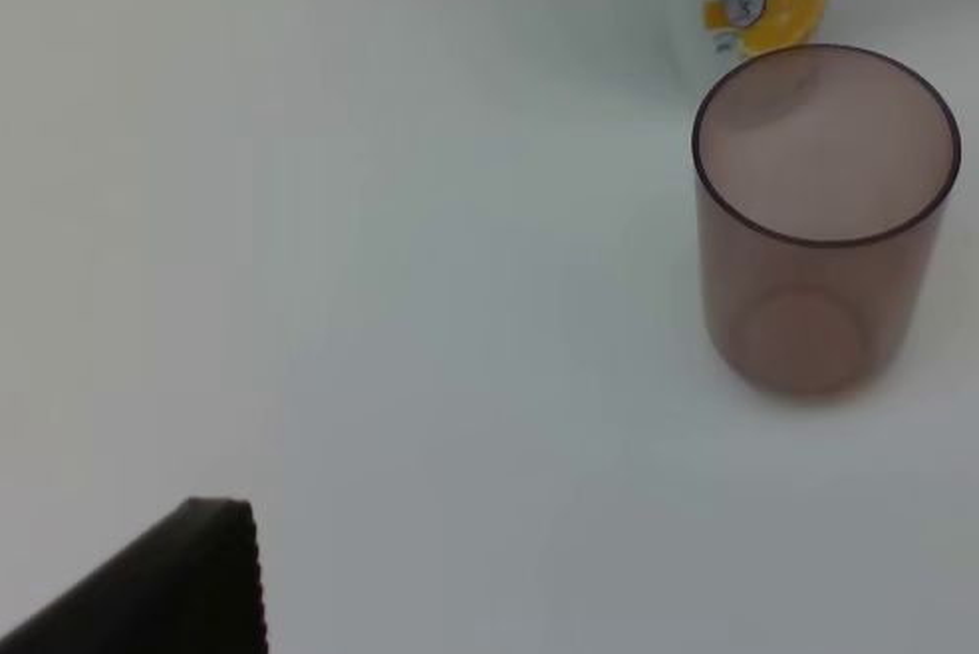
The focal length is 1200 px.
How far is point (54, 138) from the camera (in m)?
0.47
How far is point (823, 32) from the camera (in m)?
0.49
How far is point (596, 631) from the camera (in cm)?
35.0
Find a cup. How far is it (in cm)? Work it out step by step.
Pixel: (825, 223)
Edge pixels: (751, 385), (857, 47)
Size in pixels = √((857 - 751)² + (385 - 47)²) = 354 px
Real size ≈ 11.2 cm
Depth = focal length × real size / size in pixels = 1200 × 11.2 / 354 = 38.0 cm
